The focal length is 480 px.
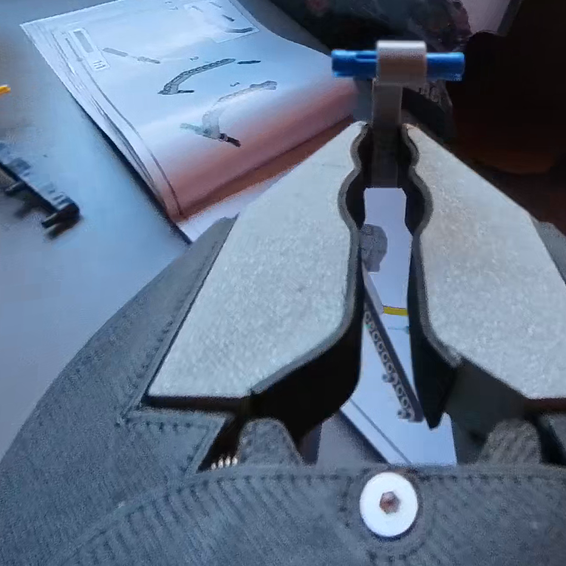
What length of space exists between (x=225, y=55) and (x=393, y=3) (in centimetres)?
11.9

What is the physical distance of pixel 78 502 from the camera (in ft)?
0.22

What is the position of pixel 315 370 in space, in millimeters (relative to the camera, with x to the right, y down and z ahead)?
(5, 11, 73)

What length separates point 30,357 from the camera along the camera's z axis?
235 millimetres

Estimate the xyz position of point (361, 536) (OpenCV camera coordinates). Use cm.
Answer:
(0.9, 2.4, 5.4)

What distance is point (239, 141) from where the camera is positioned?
0.832 ft

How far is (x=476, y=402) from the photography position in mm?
70

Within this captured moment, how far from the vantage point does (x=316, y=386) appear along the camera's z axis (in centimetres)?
7.5

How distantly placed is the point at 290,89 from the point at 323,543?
250 mm

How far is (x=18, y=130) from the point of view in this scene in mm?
288

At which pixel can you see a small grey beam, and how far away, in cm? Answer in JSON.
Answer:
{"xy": [393, 92], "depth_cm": 11.0}

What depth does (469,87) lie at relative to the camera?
0.856 feet

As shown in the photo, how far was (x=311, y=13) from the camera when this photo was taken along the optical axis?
31.7 cm
